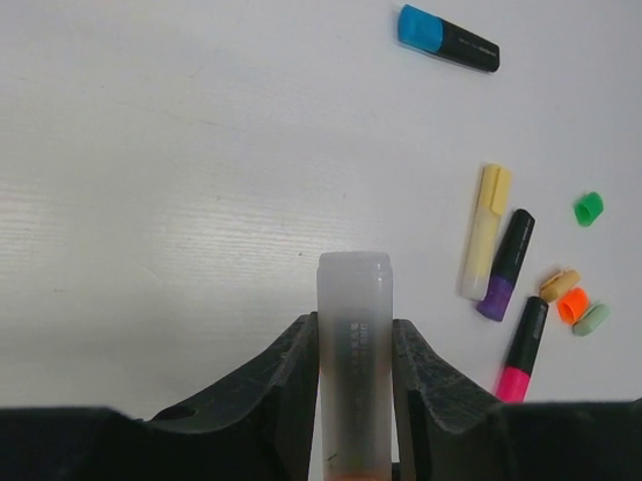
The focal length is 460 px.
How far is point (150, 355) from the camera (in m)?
0.244
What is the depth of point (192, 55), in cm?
25.8
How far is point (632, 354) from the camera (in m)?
0.535
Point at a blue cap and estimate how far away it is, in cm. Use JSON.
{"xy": [421, 28], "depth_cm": 33.6}
